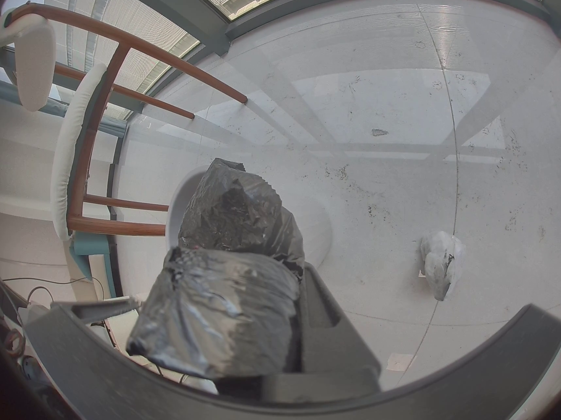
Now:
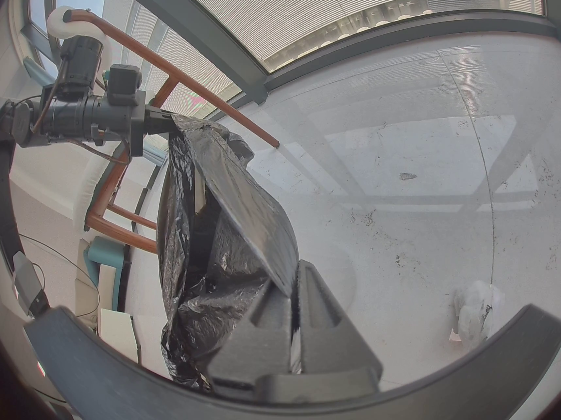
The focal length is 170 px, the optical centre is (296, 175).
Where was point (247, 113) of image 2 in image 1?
[209, 67]
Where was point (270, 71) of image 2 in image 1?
[231, 18]
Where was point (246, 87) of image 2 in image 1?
[204, 38]
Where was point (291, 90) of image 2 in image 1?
[256, 39]
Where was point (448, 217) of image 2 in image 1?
[416, 172]
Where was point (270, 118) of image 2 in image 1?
[234, 69]
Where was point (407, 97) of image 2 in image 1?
[382, 50]
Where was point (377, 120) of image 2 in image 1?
[349, 73]
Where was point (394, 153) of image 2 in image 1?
[366, 108]
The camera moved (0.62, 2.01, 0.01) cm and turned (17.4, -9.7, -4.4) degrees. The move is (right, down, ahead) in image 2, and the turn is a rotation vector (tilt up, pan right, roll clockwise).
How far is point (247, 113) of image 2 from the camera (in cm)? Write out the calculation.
In image 1: (209, 67)
Lens distortion: too large to triangulate
Estimated depth ≈ 90.8 cm
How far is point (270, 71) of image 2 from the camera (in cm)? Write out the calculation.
In image 1: (231, 18)
Lens distortion: too large to triangulate
Estimated depth ≈ 83.9 cm
